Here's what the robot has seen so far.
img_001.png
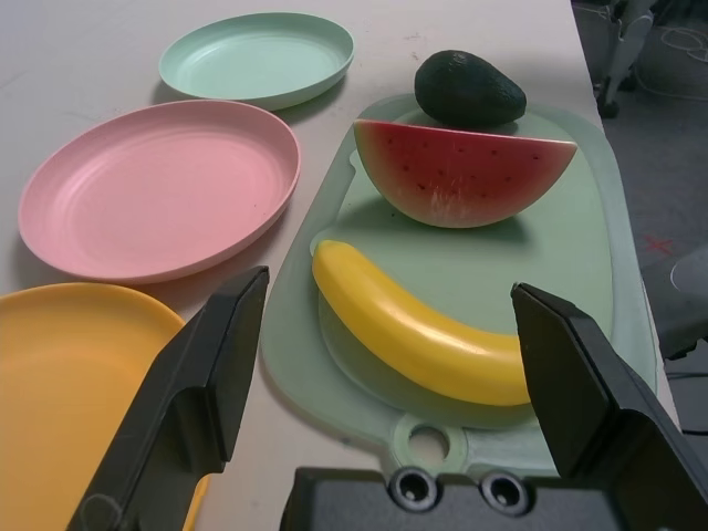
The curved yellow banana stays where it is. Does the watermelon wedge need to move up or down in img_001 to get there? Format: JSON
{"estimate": "down"}
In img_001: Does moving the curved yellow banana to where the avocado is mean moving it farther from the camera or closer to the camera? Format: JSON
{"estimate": "farther"}
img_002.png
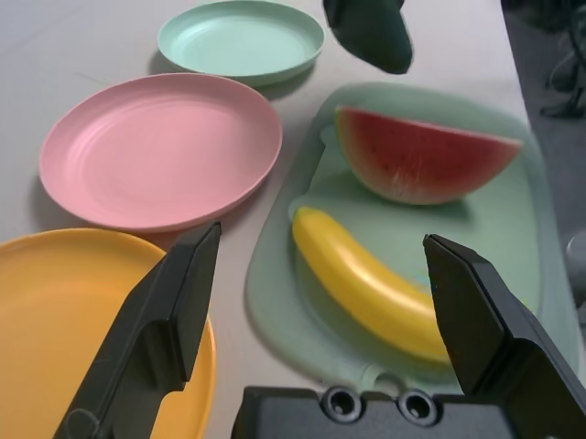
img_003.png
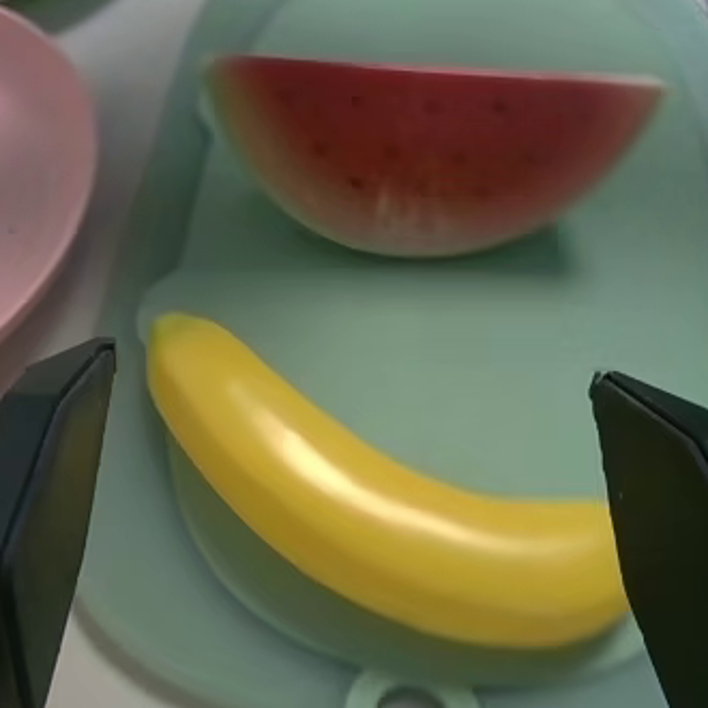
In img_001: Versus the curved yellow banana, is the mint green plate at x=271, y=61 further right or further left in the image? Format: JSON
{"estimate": "left"}
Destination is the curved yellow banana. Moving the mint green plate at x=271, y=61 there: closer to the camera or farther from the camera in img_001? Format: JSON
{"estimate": "closer"}
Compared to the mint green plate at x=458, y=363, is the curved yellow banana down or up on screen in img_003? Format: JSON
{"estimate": "down"}
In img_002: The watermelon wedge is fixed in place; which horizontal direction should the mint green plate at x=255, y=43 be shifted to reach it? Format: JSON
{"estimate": "right"}
